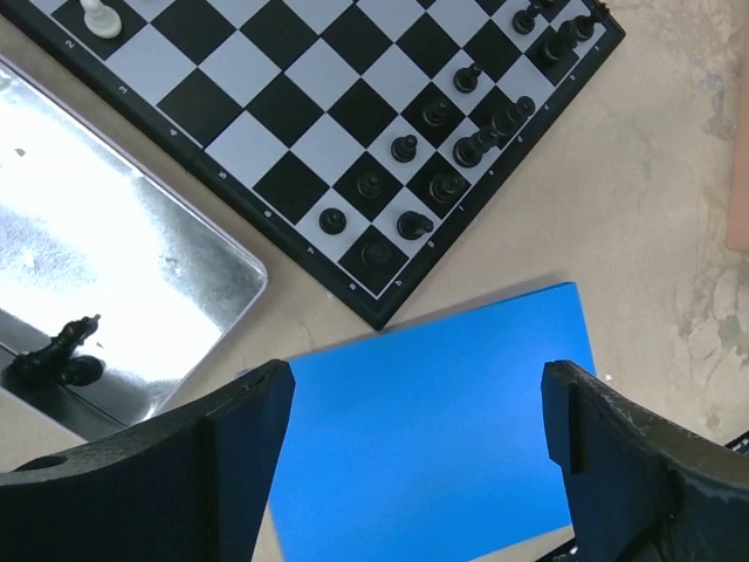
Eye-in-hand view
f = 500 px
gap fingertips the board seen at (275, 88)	21.7 cm
